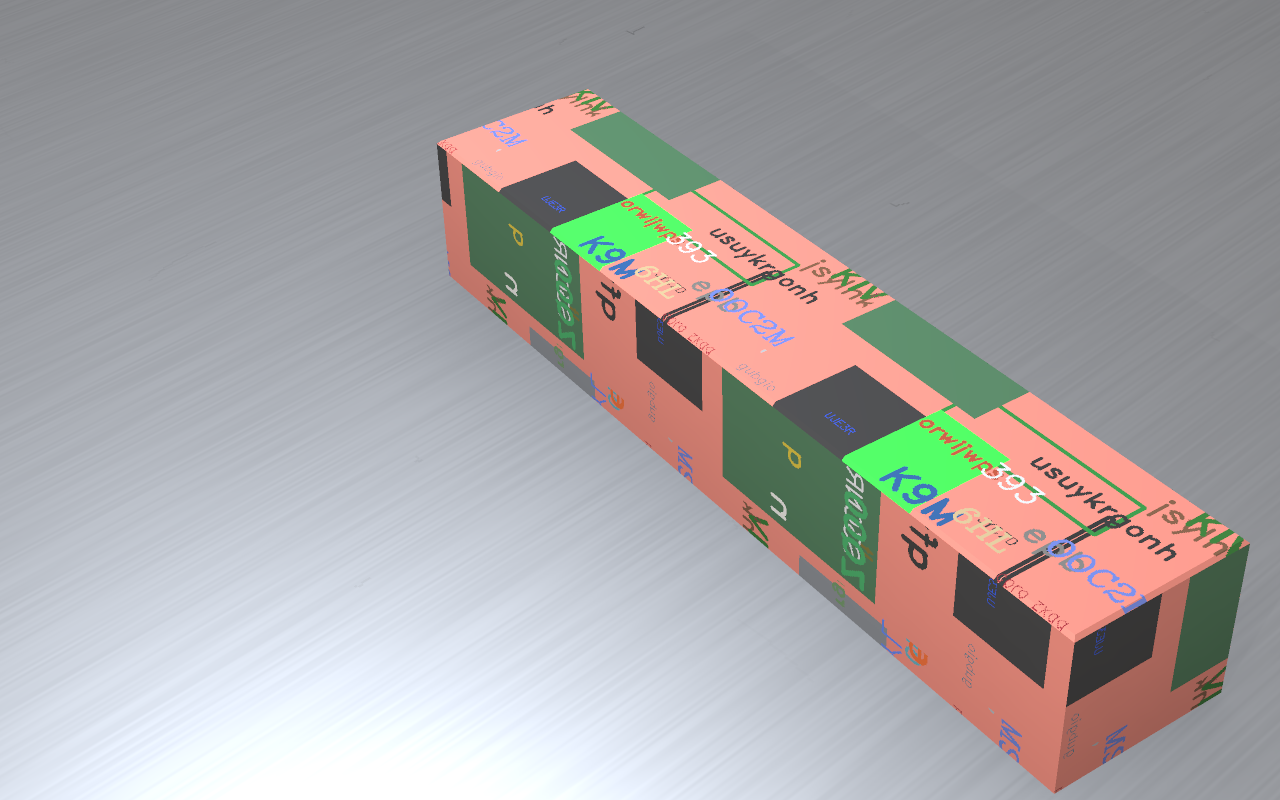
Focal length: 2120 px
**The box at pixel (851, 437) to the point at (897, 293), how far?**
0.113 m

**The box at pixel (851, 437) — depth?**
0.397 m

**The point at (897, 293) or the point at (950, 396), which one's closer?**
the point at (950, 396)

**In this photo, does the point at (209, 292) lie less than 0.3 m from the point the shot was taken from?**
no

**From the camera, how far is the point at (694, 184)?**
0.471 m

**Is the point at (94, 475) less than 0.2 m away from where the picture was taken?**
no

**How long would a straight line from the point at (87, 538) to the point at (209, 292) be?**
0.091 m

**Camera-to-point at (87, 538) range?**
0.438 m

